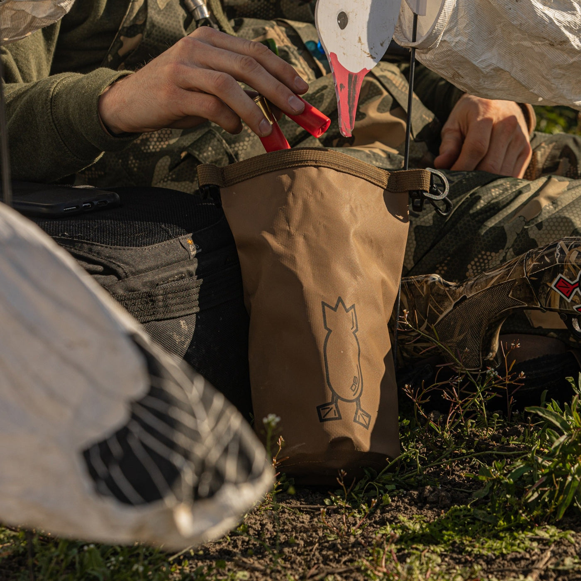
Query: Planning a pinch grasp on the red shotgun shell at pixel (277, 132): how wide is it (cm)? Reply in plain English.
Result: roughly 2.3 cm
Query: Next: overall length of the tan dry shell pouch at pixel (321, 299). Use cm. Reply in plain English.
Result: Looks like 30.0 cm.
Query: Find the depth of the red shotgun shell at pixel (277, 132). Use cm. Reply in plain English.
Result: It's about 90.7 cm away.
